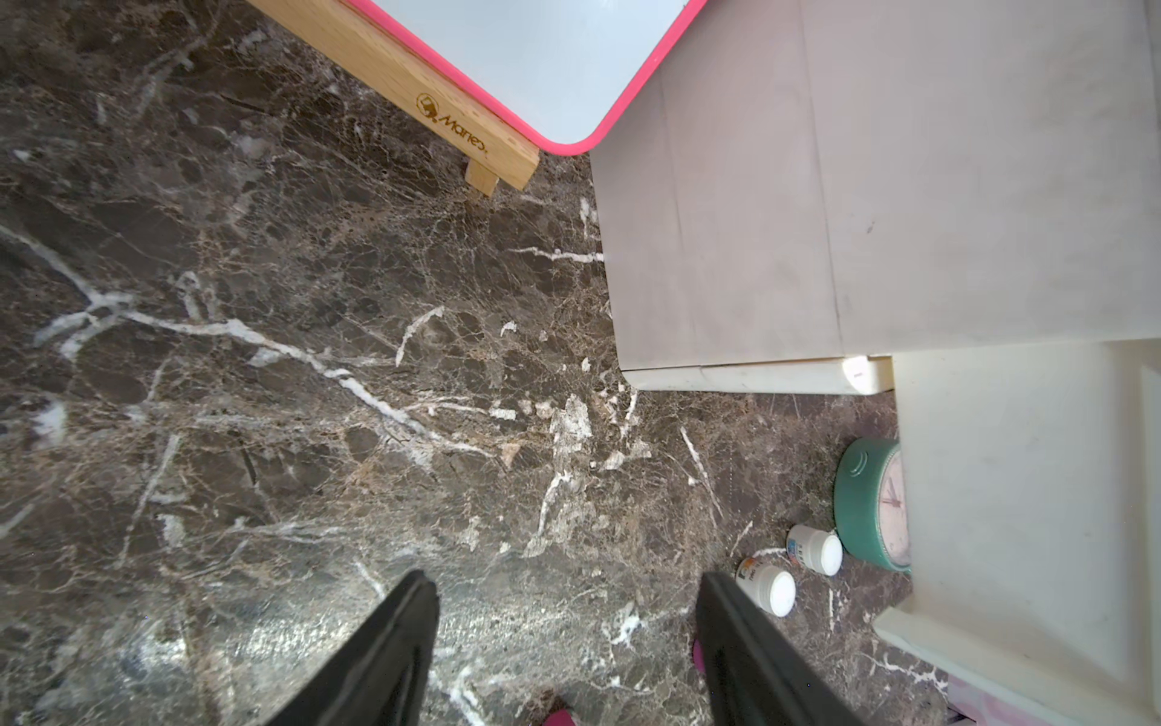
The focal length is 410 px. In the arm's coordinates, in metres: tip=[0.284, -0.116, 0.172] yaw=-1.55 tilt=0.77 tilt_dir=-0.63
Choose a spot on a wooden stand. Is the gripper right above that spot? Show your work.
Wooden stand: pixel (340, 34)
Spot straight below the gripper: (427, 486)
Offset right in the picture ≈ -0.054 m
Offset up in the picture ≈ 0.187 m
Picture right, in the arm's axes = (cos(yaw), sin(yaw)) = (cos(-1.55), sin(-1.55)) = (0.021, -1.000)
Picture up, in the arm's axes = (-sin(yaw), cos(yaw)) = (1.000, 0.021)
Move = offset right × picture right + offset up × picture up = -0.054 × (0.021, -1.000) + 0.187 × (1.000, 0.021) = (0.186, 0.058) m
Goal = tip + move = (0.284, -0.116) + (0.186, 0.058) = (0.470, -0.058) m
Length of the move = √(0.186² + 0.058²) = 0.195 m
Lined up (within 0.02 m)? 0.195 ≥ 0.02, so no
